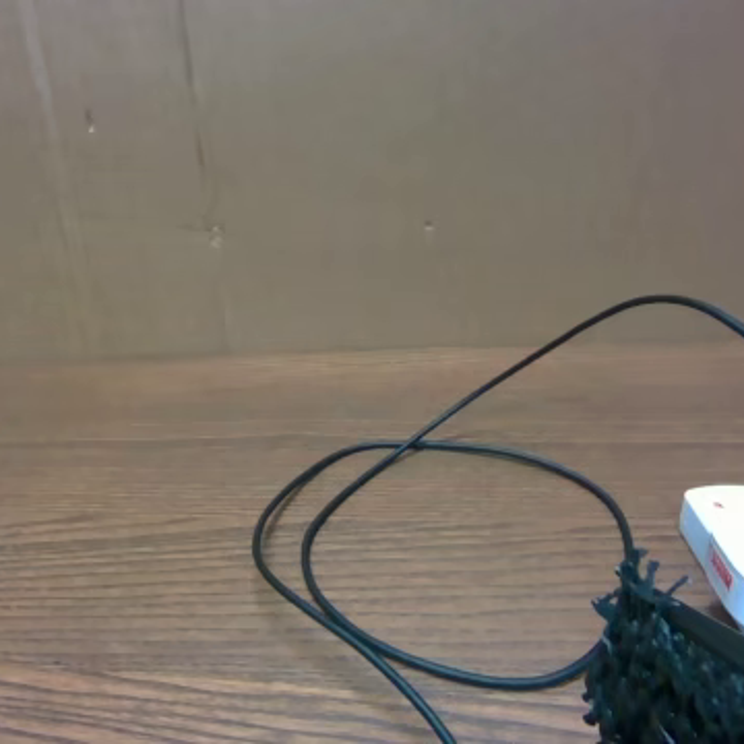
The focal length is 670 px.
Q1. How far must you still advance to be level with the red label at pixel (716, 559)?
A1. 16.5cm.

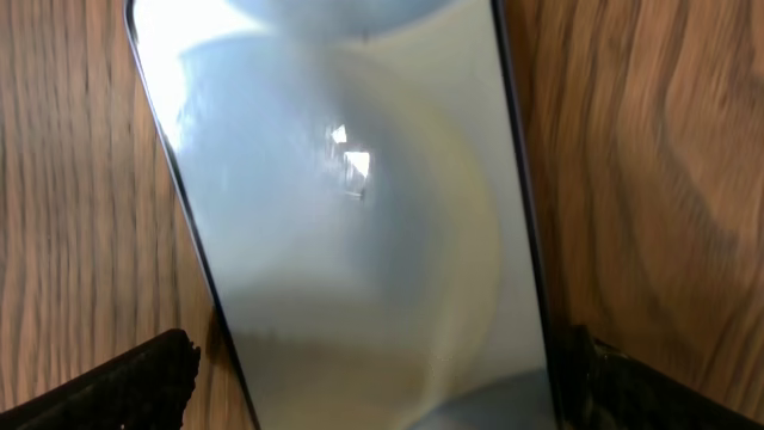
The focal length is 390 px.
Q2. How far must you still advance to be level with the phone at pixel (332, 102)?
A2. 1.9cm.

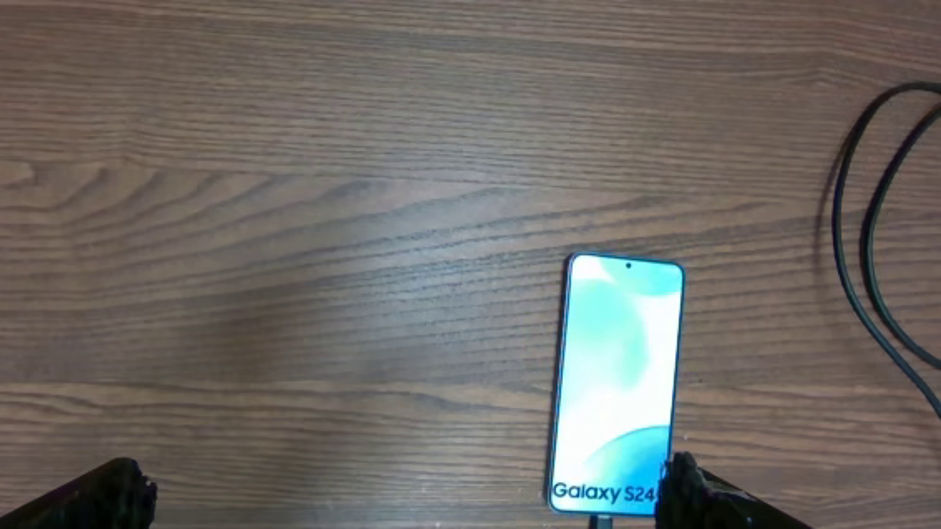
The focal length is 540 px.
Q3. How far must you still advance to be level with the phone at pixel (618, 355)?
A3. 21.1cm.

